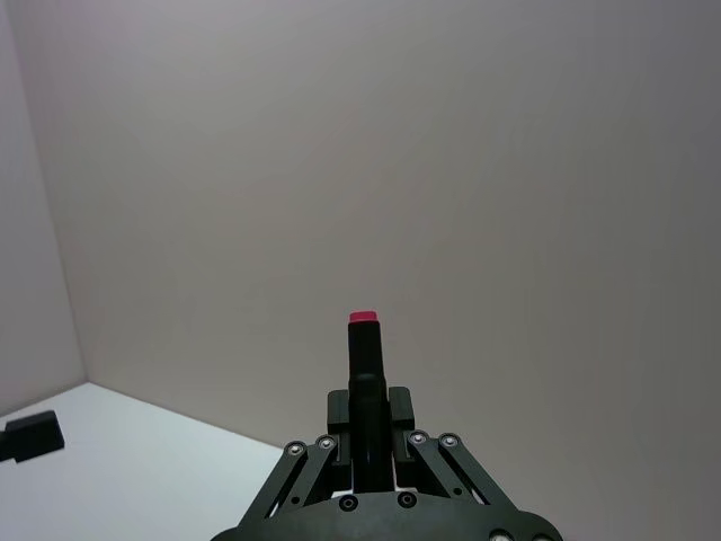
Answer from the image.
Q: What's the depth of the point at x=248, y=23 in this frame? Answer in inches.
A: Depth: 20.1 in.
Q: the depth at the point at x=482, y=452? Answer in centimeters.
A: The depth is 50.8 cm.
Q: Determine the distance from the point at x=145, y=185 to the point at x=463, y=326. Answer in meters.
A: The distance is about 0.507 m.
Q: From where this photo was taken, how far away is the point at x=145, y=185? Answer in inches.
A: Maybe 26.1 in.
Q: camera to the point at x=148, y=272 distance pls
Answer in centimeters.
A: Around 71.9 cm.
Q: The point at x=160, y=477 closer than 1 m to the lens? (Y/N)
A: Y
